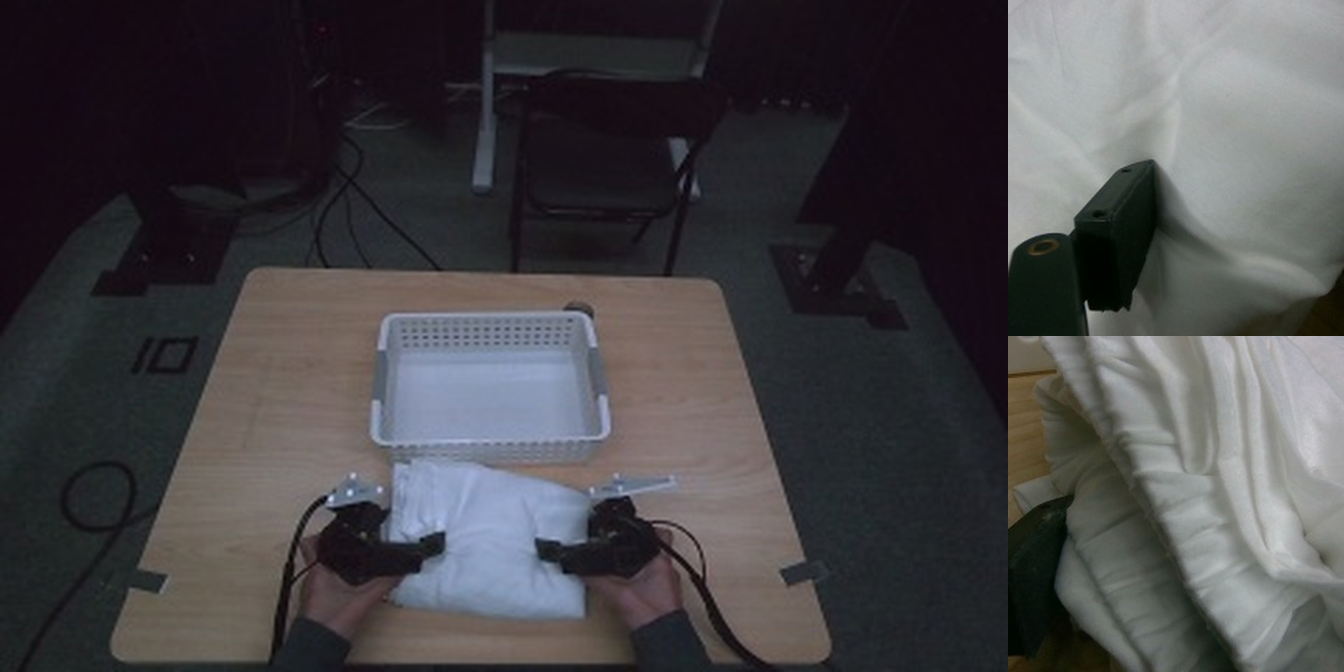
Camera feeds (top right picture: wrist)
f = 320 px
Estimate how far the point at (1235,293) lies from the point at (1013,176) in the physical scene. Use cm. That's roughly 12 cm.
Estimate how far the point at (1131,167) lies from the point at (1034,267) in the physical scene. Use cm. That's roughly 4 cm.
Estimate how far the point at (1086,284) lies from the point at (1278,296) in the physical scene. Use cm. That's roughly 5 cm.
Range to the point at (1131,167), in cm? Roughly 10 cm from the viewpoint.
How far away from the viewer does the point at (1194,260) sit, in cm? Looks like 9 cm.
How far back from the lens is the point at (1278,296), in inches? I'd say 3 in.
